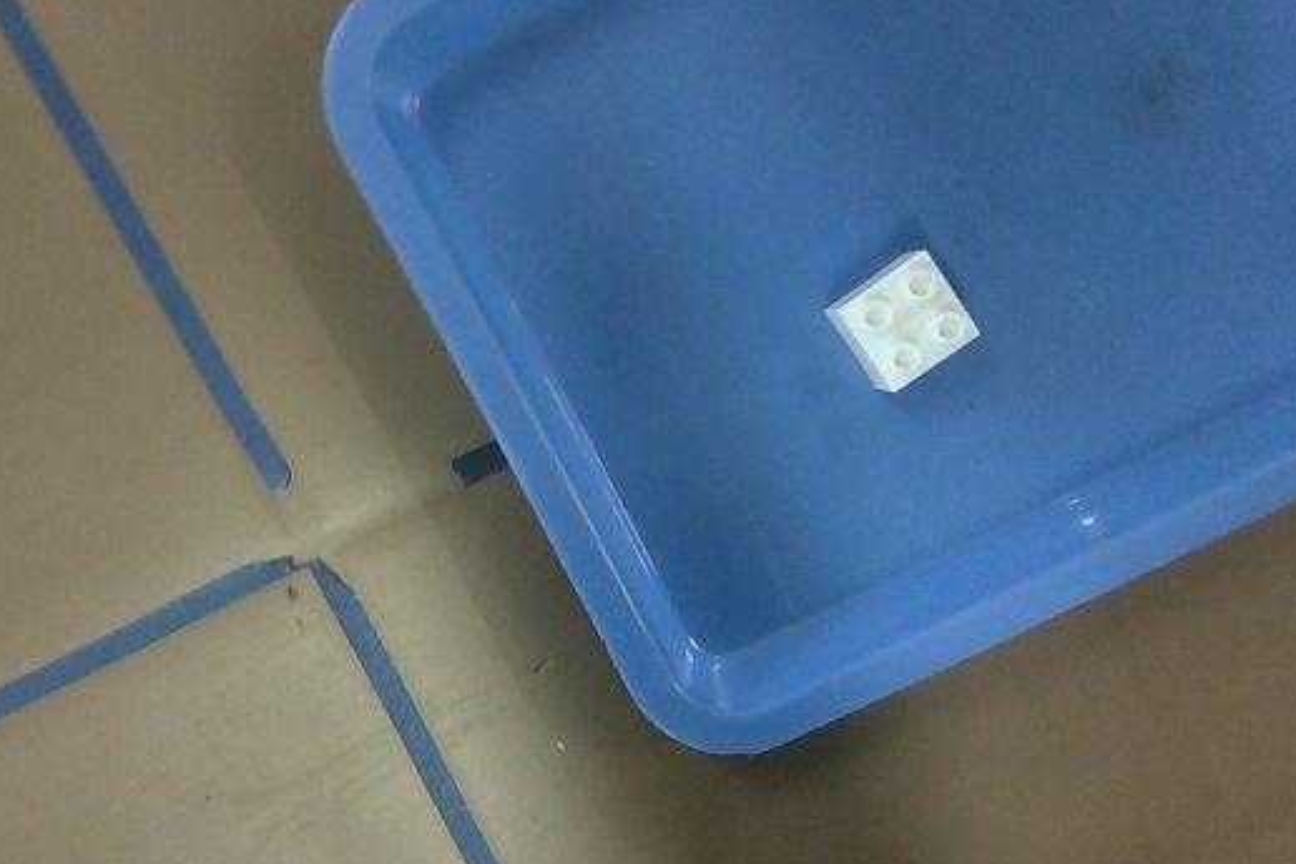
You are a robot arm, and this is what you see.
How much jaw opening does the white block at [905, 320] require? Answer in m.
Roughly 0.035 metres.
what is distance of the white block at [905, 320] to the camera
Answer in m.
Roughly 0.363 metres.
